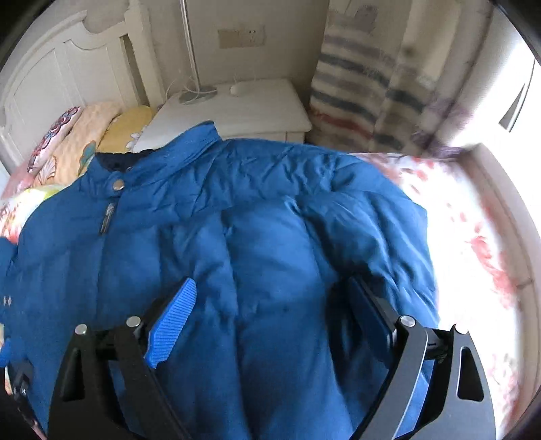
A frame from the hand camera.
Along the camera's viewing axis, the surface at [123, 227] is 13.5cm out.
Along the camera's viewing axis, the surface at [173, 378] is 7.6cm out.
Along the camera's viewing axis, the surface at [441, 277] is 14.0cm out.
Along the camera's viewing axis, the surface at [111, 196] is 15.8cm out.
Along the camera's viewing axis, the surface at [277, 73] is 68.4cm out.
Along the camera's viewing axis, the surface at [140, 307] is 9.6cm out.
